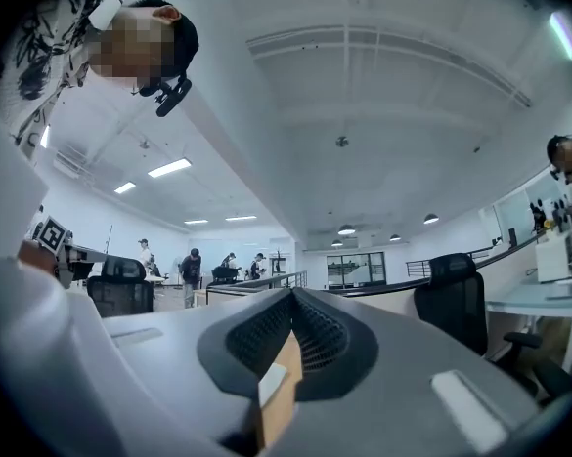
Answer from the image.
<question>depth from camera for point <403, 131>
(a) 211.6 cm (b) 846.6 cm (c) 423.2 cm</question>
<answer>(a)</answer>
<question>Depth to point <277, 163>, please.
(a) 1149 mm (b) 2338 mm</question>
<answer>(b)</answer>
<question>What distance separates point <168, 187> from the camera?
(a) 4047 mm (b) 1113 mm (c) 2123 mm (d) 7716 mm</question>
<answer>(a)</answer>
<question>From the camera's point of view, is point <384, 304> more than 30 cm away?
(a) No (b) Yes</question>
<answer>(b)</answer>
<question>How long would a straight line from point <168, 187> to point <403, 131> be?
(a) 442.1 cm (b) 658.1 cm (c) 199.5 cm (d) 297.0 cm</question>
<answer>(b)</answer>
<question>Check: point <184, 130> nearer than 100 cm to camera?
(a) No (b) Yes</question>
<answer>(a)</answer>
